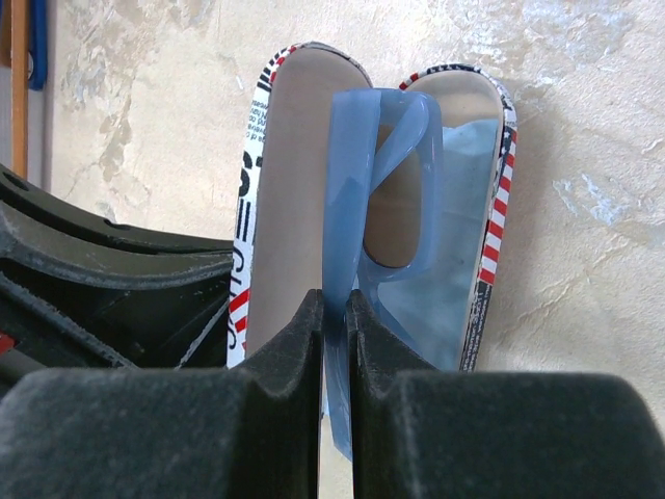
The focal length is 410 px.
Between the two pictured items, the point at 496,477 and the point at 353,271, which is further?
the point at 353,271

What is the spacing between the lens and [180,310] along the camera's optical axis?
0.147 metres

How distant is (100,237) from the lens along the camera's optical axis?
5.11 inches

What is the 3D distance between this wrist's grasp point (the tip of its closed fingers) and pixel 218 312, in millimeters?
48

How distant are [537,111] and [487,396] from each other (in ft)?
0.489

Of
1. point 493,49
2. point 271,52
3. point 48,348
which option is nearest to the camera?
point 48,348

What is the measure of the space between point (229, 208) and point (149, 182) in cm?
9.0

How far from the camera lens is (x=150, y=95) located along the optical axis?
11.35 inches

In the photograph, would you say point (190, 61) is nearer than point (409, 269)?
No

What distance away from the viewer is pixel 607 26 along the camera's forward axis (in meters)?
0.137

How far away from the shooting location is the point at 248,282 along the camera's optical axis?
143mm

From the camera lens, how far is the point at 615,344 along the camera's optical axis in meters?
0.145

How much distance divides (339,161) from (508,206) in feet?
0.244

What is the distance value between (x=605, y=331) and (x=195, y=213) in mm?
236

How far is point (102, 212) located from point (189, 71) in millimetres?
155

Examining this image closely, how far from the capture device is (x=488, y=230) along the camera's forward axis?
140 mm

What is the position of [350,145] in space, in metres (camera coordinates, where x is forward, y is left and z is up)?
(0.126, -0.003, 0.034)

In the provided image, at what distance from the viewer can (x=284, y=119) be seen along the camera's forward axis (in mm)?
133

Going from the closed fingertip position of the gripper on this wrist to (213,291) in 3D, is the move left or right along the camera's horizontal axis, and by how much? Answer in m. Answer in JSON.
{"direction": "left", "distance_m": 0.047}

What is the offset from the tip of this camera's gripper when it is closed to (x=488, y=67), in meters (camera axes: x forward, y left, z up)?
(0.010, -0.060, 0.090)

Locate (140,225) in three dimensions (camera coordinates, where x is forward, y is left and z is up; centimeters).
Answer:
(31.1, 15.2, 2.3)

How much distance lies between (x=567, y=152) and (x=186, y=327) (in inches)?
6.10

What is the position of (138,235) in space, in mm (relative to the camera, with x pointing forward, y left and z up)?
(145, 72, 7)

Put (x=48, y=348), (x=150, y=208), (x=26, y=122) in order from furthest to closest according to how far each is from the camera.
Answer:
1. (x=26, y=122)
2. (x=150, y=208)
3. (x=48, y=348)

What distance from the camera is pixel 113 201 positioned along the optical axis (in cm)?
33.1

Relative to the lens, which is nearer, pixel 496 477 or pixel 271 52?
pixel 496 477

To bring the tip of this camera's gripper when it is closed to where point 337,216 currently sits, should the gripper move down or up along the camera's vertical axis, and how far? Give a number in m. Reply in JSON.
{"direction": "up", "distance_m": 0.028}
